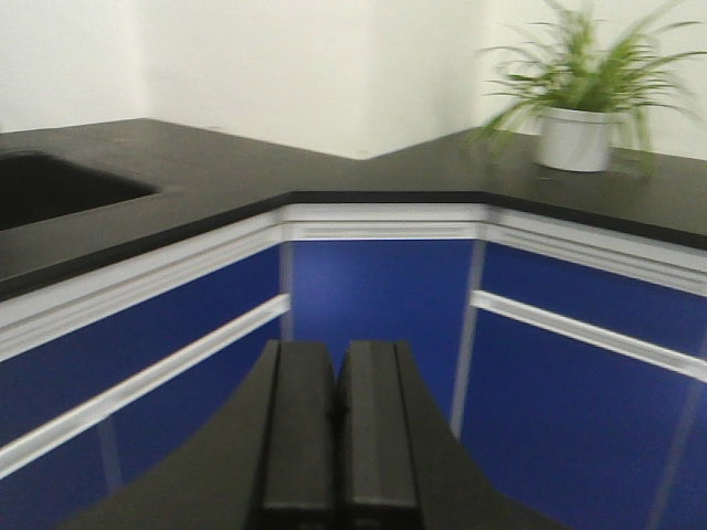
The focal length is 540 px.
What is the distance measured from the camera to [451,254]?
107.3 centimetres

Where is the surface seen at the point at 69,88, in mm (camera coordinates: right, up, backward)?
(-672, 378, -1365)

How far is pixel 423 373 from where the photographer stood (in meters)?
1.112

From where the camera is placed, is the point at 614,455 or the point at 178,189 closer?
the point at 178,189

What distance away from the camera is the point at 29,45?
4.162 ft

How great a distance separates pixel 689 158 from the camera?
1.418 m

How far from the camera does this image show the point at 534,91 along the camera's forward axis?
1.208 m

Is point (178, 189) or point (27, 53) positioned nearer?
point (178, 189)

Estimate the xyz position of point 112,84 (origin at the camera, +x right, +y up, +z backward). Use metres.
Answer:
(-0.602, 0.414, -1.451)

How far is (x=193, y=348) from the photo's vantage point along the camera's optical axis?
2.811 ft

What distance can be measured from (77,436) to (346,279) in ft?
1.682

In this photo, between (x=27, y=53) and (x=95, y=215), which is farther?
(x=27, y=53)

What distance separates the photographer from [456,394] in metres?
1.205

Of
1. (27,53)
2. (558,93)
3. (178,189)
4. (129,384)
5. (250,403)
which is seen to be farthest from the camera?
(27,53)

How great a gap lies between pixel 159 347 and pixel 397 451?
2.558 ft

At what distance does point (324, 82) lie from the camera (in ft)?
3.889

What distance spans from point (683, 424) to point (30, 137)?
4.740 feet

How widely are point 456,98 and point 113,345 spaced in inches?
45.59

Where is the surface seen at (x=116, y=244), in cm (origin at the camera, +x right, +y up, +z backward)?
(-28.5, -0.4, -69.9)

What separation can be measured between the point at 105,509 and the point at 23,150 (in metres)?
1.224

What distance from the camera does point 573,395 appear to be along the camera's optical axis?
1.063m

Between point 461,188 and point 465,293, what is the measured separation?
225mm

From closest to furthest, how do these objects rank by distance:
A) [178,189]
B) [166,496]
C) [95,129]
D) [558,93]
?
[166,496] → [178,189] → [558,93] → [95,129]
